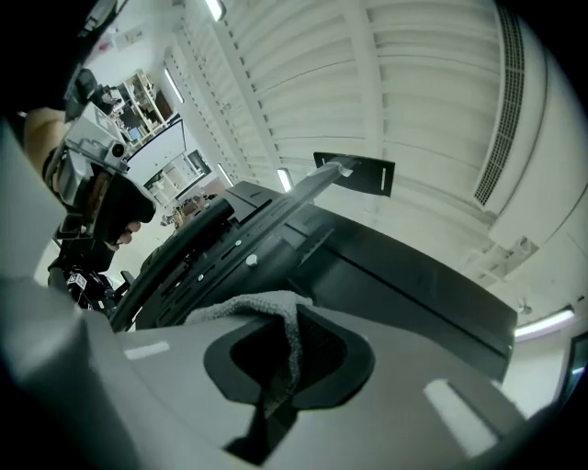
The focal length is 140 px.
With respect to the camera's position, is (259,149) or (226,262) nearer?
(226,262)

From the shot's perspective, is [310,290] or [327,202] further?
[327,202]

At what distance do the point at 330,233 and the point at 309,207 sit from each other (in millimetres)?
140

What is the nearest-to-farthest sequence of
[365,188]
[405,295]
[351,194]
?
[405,295] → [365,188] → [351,194]

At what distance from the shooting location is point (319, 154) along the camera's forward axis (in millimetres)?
414

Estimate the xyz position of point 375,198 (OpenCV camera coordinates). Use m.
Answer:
(0.944, -0.419, 1.457)

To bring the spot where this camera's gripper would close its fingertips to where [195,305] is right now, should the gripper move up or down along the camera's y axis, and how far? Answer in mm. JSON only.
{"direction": "down", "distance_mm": 59}

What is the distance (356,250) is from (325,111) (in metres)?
1.626

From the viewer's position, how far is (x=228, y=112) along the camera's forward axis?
216.5 cm

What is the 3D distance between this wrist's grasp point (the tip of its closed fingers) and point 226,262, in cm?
14.5

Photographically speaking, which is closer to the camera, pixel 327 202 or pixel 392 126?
pixel 392 126

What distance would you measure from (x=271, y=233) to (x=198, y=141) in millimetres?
5204

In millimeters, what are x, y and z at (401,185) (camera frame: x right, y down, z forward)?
(1114, -505, 1181)

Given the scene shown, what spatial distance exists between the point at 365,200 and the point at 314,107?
3.971 ft

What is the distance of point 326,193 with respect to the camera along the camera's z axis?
206.4cm

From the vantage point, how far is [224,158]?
4071 millimetres

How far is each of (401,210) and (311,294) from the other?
1706mm

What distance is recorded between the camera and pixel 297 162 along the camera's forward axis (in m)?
2.105

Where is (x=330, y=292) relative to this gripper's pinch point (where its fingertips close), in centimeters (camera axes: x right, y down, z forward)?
(6.8, 4.6, 11.5)

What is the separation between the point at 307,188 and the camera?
10.90 inches

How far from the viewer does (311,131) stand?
1.482m

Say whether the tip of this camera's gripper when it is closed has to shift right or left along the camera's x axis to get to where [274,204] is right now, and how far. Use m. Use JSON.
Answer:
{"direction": "left", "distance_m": 0.035}

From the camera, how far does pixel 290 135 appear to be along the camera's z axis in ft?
5.738

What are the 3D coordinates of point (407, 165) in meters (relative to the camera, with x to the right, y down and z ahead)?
(1.058, -0.646, 1.005)

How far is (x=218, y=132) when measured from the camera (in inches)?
121.95

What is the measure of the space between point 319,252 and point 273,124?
2.311 meters

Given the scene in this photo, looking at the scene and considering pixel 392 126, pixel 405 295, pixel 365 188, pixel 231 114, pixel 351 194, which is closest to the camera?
pixel 405 295
